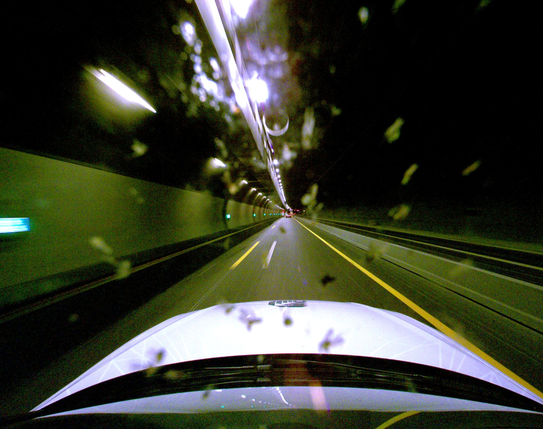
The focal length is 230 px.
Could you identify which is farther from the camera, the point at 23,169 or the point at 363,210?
the point at 363,210

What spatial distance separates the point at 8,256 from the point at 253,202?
34.8 m

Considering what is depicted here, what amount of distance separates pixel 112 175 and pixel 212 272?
17.8ft

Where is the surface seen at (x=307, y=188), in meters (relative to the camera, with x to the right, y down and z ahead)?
(9.05, -6.47, 57.27)

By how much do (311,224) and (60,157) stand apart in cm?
2530

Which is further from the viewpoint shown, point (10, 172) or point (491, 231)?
point (491, 231)

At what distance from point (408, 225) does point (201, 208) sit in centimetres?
1694

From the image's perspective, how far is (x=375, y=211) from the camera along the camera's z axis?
27.0m

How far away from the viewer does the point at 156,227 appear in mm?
11514

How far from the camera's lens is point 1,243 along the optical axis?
5.43 m

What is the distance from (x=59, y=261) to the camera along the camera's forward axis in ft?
21.5

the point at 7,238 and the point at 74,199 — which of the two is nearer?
the point at 7,238

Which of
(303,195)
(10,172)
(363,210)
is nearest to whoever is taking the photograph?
(10,172)

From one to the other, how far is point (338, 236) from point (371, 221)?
47.0 ft

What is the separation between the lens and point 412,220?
61.9 ft

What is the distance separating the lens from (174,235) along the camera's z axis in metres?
13.1

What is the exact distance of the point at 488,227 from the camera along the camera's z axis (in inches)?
452

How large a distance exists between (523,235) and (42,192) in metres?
17.2

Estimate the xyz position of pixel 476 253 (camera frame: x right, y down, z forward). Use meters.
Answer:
(7.13, 1.35, 7.69)

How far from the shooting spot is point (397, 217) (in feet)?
70.4

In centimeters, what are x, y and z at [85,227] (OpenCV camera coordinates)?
(-573, 39, 756)

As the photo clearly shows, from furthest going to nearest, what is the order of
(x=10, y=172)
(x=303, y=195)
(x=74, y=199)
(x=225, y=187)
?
(x=303, y=195) > (x=225, y=187) > (x=74, y=199) > (x=10, y=172)

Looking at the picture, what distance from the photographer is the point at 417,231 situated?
625 inches
